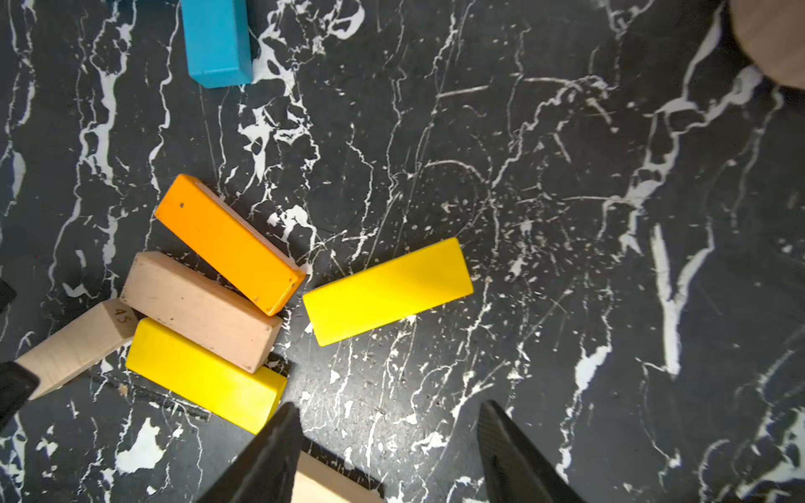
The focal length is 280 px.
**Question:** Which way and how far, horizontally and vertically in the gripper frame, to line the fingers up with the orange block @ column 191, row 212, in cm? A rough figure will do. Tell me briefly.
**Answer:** It's 11 centimetres to the left and 4 centimetres up.

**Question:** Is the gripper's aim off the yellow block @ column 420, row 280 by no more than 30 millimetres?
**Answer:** yes

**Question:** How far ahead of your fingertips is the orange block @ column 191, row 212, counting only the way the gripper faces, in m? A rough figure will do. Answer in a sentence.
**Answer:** The forward offset of the orange block @ column 191, row 212 from the gripper's fingertips along the tool axis is 0.09 metres.

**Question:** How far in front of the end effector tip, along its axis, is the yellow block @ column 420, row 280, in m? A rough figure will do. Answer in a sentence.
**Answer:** Moving straight along its axis, the tool tip reaches the level of the yellow block @ column 420, row 280 after 0.07 metres.

